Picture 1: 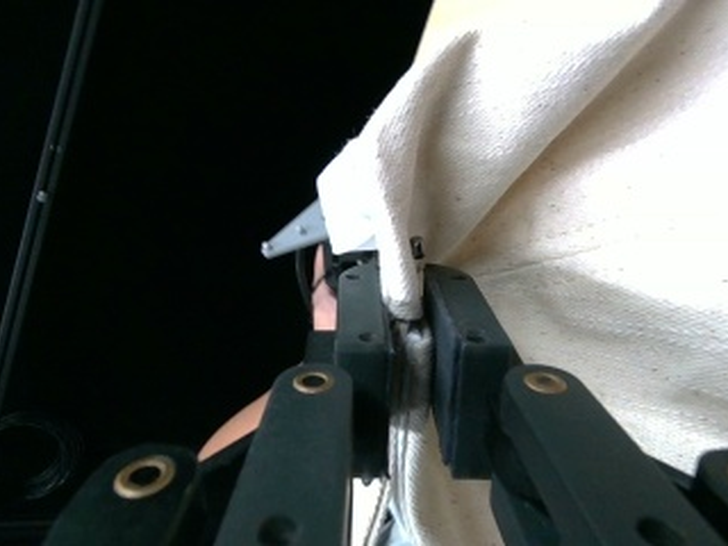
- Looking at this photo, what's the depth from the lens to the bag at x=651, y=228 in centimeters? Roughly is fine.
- 15cm.
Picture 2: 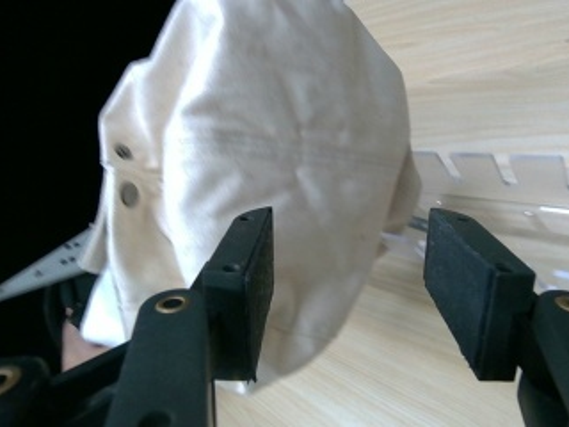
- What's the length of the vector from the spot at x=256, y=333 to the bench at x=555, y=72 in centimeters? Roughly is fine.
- 33cm.
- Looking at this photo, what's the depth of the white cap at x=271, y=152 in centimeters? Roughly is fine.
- 17cm.
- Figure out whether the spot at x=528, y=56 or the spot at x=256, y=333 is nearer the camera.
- The spot at x=256, y=333.
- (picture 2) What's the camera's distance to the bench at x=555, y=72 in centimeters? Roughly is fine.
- 29cm.
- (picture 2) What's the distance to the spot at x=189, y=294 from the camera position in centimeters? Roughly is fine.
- 7cm.
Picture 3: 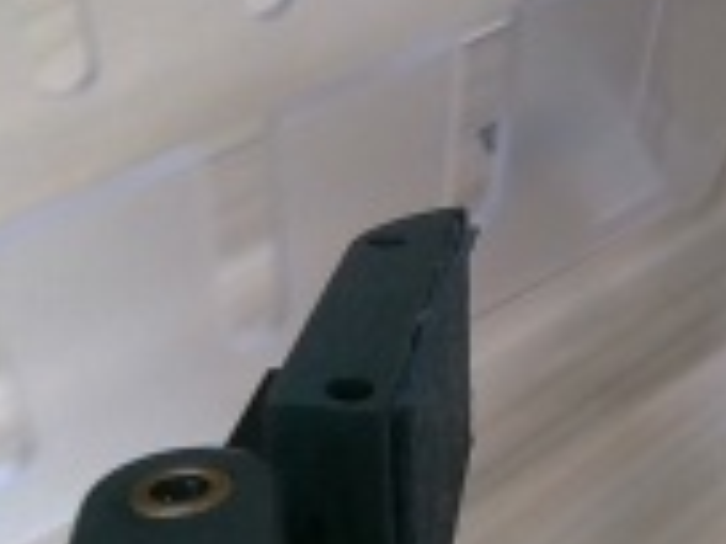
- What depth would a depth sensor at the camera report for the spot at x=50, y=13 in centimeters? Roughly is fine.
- 21cm.
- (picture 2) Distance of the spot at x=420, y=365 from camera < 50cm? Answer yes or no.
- Yes.
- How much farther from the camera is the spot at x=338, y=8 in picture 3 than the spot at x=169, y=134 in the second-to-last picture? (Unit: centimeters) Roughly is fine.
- 7cm.
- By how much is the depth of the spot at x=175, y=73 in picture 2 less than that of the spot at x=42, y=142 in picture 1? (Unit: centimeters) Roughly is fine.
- 76cm.
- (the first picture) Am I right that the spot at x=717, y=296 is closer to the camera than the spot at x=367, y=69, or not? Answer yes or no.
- Yes.
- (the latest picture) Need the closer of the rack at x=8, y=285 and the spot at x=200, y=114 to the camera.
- The rack at x=8, y=285.
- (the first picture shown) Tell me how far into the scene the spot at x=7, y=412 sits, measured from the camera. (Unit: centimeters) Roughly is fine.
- 105cm.
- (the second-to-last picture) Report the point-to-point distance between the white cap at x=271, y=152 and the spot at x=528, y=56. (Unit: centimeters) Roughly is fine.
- 28cm.
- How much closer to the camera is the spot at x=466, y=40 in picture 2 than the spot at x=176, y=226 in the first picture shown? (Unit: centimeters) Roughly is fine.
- 75cm.
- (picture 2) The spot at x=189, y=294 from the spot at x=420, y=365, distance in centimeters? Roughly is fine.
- 25cm.
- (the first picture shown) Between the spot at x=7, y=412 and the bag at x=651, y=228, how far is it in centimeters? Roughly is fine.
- 128cm.
